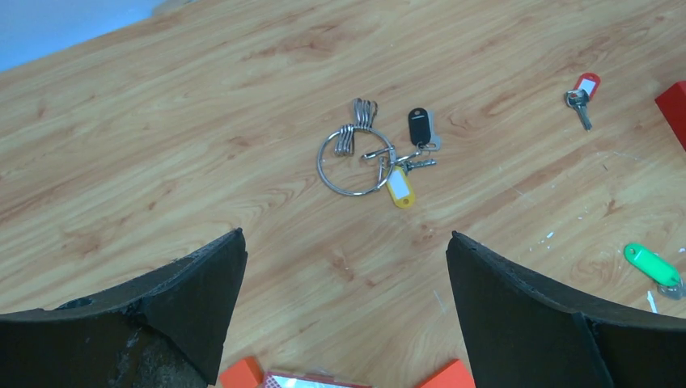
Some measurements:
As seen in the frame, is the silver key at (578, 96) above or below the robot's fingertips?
above
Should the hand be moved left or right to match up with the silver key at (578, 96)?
right
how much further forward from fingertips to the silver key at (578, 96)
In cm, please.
26.4 cm
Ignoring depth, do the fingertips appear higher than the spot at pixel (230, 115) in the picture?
no
